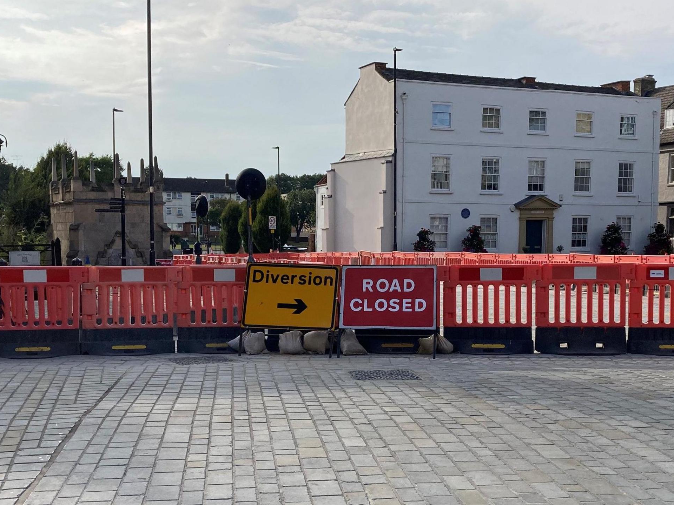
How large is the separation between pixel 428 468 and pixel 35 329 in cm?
654

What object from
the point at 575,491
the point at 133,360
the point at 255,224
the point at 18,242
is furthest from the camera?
the point at 255,224

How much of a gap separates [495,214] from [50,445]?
3499 cm

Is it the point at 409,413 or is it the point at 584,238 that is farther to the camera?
the point at 584,238

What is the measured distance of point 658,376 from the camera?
828cm

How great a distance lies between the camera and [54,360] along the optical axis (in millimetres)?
9291

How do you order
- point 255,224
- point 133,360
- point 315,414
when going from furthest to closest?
point 255,224, point 133,360, point 315,414

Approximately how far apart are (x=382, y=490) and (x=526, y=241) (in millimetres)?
36357

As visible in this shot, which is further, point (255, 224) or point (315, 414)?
point (255, 224)

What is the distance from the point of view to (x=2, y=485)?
181 inches

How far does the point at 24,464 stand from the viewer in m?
5.00

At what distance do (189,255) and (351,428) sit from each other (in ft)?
103

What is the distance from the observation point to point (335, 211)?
139ft

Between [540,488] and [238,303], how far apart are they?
6.05 metres

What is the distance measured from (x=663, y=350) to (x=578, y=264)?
169 cm

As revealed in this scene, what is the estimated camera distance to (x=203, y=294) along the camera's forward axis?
389 inches

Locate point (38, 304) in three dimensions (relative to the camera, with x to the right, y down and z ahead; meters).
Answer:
(-3.94, 0.68, 9.48)

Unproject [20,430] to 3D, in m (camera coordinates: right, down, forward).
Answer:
(-2.56, 1.44, 5.82)

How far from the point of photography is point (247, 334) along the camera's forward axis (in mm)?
9794

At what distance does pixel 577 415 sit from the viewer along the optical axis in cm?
632

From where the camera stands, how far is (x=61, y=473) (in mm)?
4798

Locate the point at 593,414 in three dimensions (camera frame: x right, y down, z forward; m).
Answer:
(2.30, 1.46, 6.35)

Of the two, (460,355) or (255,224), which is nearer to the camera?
(460,355)
